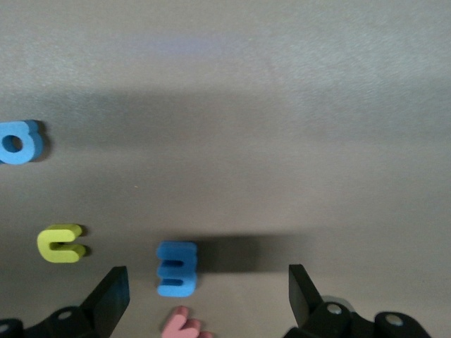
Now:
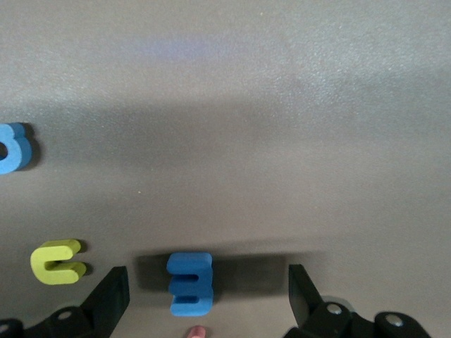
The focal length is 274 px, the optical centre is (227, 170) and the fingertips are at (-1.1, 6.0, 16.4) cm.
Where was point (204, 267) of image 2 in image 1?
[190, 255]
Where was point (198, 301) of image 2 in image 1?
[183, 284]
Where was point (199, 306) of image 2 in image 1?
[183, 289]
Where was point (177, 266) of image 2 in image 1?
[166, 253]
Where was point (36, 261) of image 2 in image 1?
[42, 241]
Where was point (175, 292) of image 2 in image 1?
[162, 275]
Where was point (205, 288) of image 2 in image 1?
[190, 273]
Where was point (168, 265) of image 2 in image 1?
[157, 251]
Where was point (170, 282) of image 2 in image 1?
[158, 266]
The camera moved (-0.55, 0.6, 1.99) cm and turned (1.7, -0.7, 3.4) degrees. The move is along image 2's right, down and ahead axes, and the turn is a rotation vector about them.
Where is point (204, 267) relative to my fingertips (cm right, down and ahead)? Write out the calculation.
Same point in image 1: (190, 255)
Lens distortion: small
Corrected for the turn = (190, 255) rotated by (-1.7, 0.7, -3.4) degrees = (198, 266)
Disparity in x = 198 - 204 = -6 px, too small to triangulate
Depth ≈ 14.5 cm
Right of the camera = (x - centre x) · depth / focal length = (204 - 227) · 14.5 / 274 = -1.2 cm
Down from the camera = (y - centre y) · depth / focal length = (267 - 170) · 14.5 / 274 = 5.1 cm
From the fingertips = (right, down, depth) - fingertips = (-1.2, 5.1, 14.5) - (-1.1, 6.0, 16.4) = (-0.1, -0.9, -1.9) cm
Between the fingers? yes
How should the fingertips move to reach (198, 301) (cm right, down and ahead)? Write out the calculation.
Same point in image 1: (183, 284)
Lens distortion: small
Corrected for the turn = (183, 284) rotated by (-1.7, 0.7, -3.4) degrees = (193, 296)
Disparity in x = 193 - 198 = -5 px, too small to triangulate
Depth ≈ 15.1 cm
Right of the camera = (x - centre x) · depth / focal length = (198 - 227) · 15.1 / 274 = -1.6 cm
Down from the camera = (y - centre y) · depth / focal length = (301 - 170) · 15.1 / 274 = 7.2 cm
From the fingertips = (right, down, depth) - fingertips = (-1.6, 7.2, 15.1) - (-1.1, 6.0, 16.4) = (-0.5, 1.2, -1.3) cm
Between the fingers? maybe
